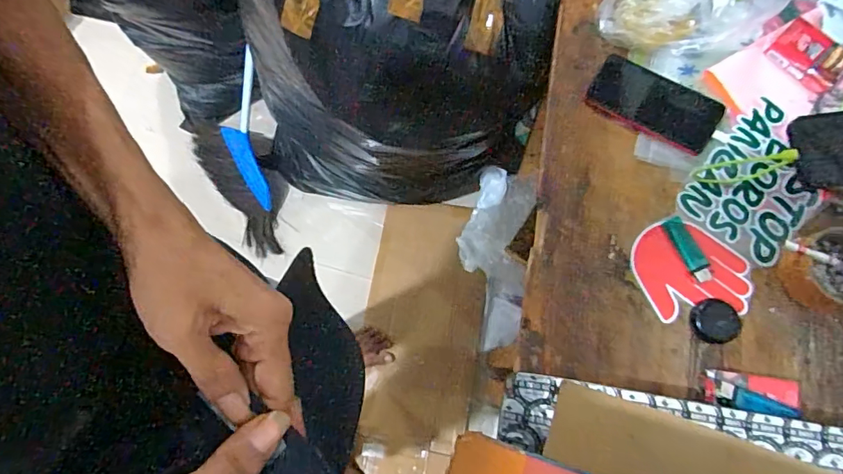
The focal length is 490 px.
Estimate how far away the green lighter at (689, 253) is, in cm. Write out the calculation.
Edges: (668, 218), (708, 280)
True size parallel to the image plane: about 8.3 cm
Size in pixels = sqrt((708 - 668)^2 + (280 - 218)^2) = 74 px
Depth = focal length * true size / size in pixels = 490 * 8.3 / 74 = 55.0 cm
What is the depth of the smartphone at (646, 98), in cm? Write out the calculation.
Edges: (593, 77), (713, 132)
True size parallel to the image plane: about 16.1 cm
Size in pixels = sqrt((713 - 593)^2 + (132 - 77)^2) = 132 px
Depth = focal length * true size / size in pixels = 490 * 16.1 / 132 = 59.8 cm
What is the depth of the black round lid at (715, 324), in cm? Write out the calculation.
Edges: (689, 323), (742, 323)
True size parallel to the image plane: about 5.7 cm
Size in pixels = 742 - 689 = 53 px
Depth = focal length * true size / size in pixels = 490 * 5.7 / 53 = 52.7 cm
